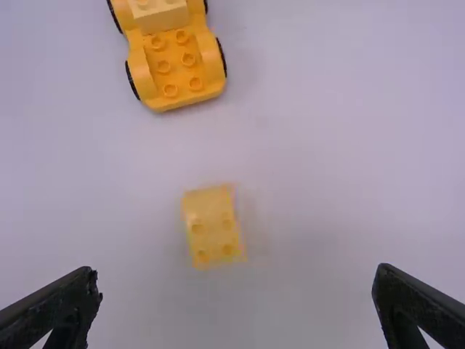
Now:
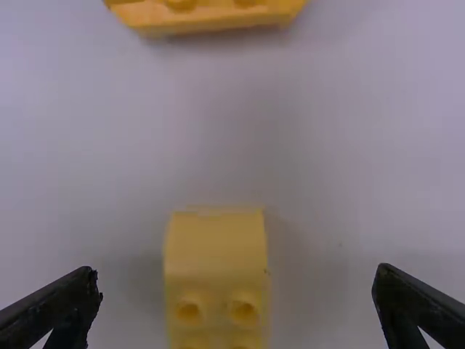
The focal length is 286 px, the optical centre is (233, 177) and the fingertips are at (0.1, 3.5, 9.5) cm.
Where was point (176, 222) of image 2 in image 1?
[187, 196]
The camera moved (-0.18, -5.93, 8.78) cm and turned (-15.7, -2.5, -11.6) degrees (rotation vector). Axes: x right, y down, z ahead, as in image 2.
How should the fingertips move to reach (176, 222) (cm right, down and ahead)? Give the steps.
Same point in image 1: (187, 196)
Lens distortion: small
Corrected for the turn = (187, 196) rotated by (15.7, 2.5, 11.6) degrees = (204, 109)
Shift in y = 109 − 222 = -113 px
Pixels from centre = 109 − 177 = -68 px
Depth = (focal length × move down − pixels from centre × move ahead) ÷ shift = (286 × (-5.93) − (-68) × 8.78) ÷ (-113) = (-1695.98 − (-597.04)) ÷ (-113) = -1098.94 ÷ (-113) = 9.7 cm
Right of the camera = (x − centre x) × depth ÷ focal length = (176 − 233) × 9.7 ÷ 286 = -1.9 cm
Down from the camera = (y − centre y) × depth ÷ focal length = (222 − 177) × 9.7 ÷ 286 = 1.5 cm
From the fingertips = (right, down, depth) − fingertips = (-1.9, 1.5, 9.7) − (0.1, 3.5, 9.5) = (-2.0, -2.0, 0.2) cm
Would the fingertips close on that exact spot? maybe
